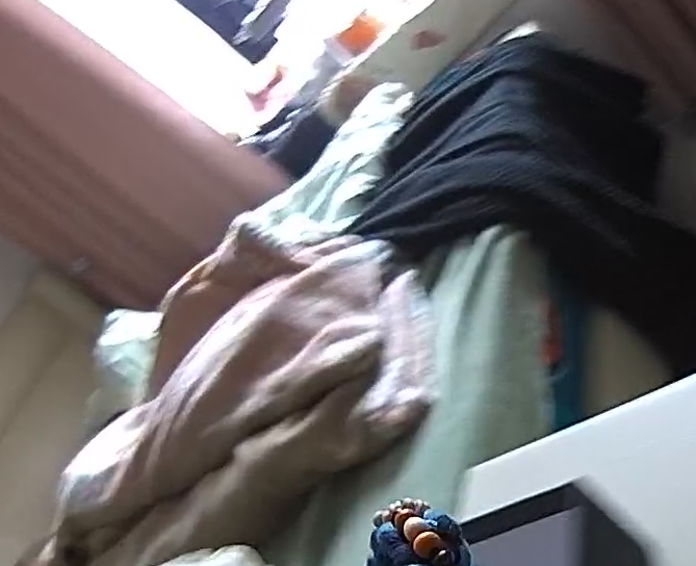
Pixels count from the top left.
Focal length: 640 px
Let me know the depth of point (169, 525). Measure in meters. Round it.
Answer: Somewhere near 0.62 m.
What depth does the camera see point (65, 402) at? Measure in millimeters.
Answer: Somewhere near 2273 mm.
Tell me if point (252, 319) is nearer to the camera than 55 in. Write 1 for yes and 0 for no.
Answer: 1
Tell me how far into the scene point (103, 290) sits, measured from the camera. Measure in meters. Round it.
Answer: Its depth is about 2.41 m.
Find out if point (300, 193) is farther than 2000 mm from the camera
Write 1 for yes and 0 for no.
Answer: 0
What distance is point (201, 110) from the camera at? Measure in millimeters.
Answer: Its depth is about 1946 mm.
